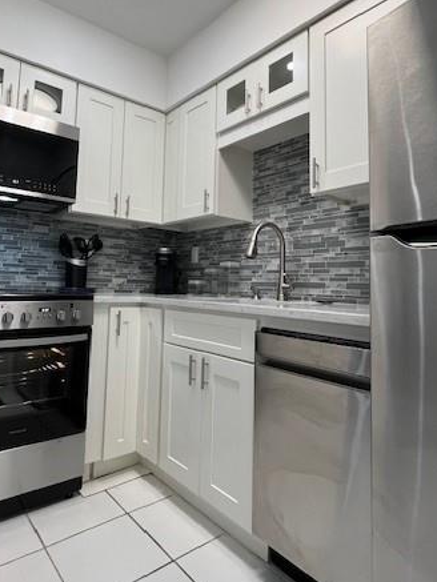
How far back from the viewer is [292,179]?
6.66 ft

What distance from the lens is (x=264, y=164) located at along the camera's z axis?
218cm

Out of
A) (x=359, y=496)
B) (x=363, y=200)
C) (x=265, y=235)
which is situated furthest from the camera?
(x=265, y=235)

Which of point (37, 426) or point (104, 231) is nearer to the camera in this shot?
point (37, 426)

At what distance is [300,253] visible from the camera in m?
1.99

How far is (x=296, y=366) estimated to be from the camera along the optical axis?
128cm

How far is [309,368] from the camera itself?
1235 mm

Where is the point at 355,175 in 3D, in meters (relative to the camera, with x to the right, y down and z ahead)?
(0.53, -0.46, 1.45)

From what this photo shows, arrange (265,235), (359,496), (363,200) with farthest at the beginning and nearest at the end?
(265,235), (363,200), (359,496)

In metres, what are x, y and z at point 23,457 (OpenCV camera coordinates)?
(-0.84, 0.70, 1.67)

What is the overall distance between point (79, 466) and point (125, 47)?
2344 mm

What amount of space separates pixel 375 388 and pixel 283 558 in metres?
0.91

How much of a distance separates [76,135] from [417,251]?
1.80m

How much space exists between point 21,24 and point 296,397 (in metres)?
2.20

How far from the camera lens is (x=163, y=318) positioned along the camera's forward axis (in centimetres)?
189

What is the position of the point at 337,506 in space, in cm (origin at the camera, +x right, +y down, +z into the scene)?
(33, 59, 115)

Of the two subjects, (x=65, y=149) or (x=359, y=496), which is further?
(x=65, y=149)

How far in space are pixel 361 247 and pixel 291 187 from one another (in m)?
0.54

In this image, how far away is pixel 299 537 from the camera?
1265 mm

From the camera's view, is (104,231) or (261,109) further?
(104,231)

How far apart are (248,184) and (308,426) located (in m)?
1.46

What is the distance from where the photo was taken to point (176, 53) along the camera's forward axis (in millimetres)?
2276

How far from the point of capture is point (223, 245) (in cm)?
243
